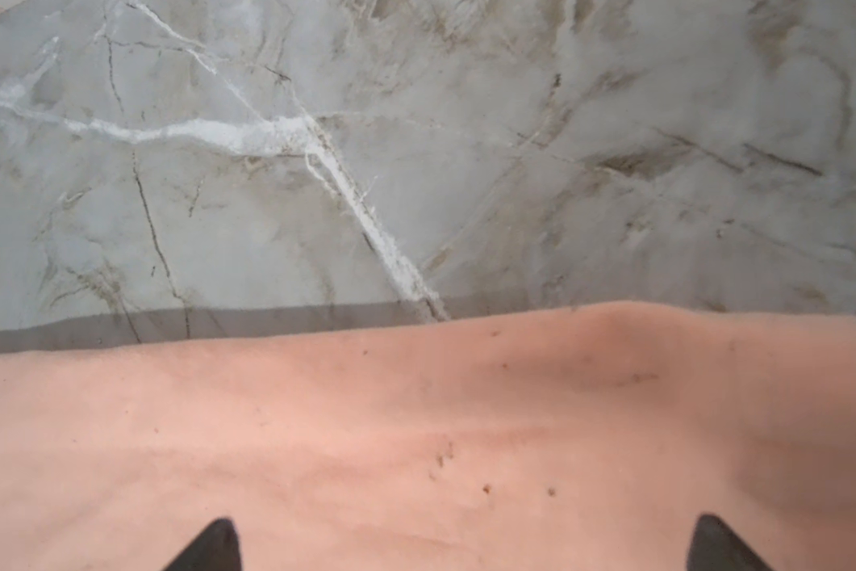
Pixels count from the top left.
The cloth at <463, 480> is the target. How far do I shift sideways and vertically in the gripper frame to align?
0.1 centimeters right; 2.7 centimeters down.
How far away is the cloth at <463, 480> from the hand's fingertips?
4.5 centimeters.
